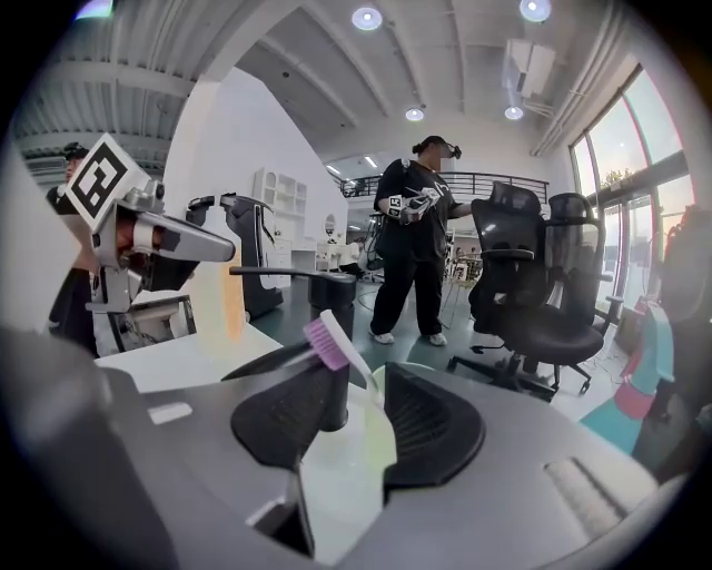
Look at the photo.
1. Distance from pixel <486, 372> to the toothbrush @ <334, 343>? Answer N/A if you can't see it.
107 centimeters
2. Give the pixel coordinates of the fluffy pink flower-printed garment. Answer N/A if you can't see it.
N/A
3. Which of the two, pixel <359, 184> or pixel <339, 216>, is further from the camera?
pixel <359, 184>
